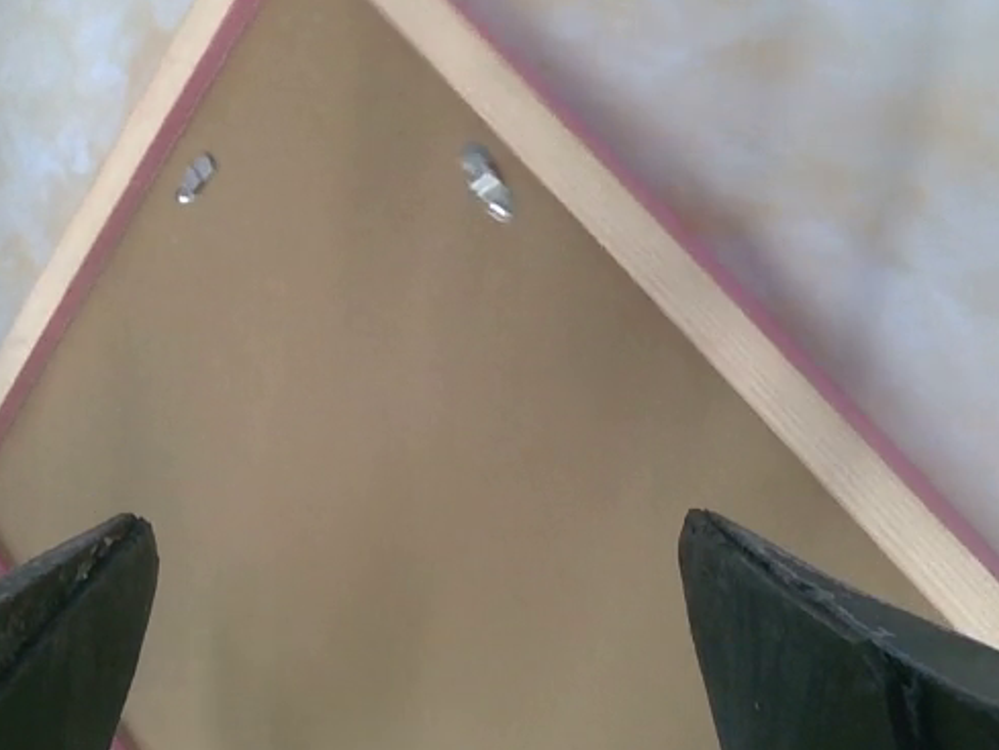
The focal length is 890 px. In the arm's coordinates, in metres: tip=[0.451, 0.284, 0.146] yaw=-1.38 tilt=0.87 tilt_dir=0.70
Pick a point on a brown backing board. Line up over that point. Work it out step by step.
Brown backing board: pixel (370, 383)
Where the gripper would land: (638, 424)
Error right in the image ≈ -0.094 m
Error up in the image ≈ 0.006 m
Image right, in the arm's axes = (cos(yaw), sin(yaw)) = (cos(-1.38), sin(-1.38)) = (0.190, -0.982)
Image up, in the arm's axes = (-sin(yaw), cos(yaw)) = (0.982, 0.190)
Move = error right × image right + error up × image up = -0.094 × (0.190, -0.982) + 0.006 × (0.982, 0.190) = (-0.012, 0.093) m
Goal = tip + move = (0.451, 0.284) + (-0.012, 0.093) = (0.439, 0.377) m
Distance to move = √((-0.012)² + 0.093²) = 0.094 m
Lined up before moving (within 0.02 m)? 0.094 ≥ 0.02, so no
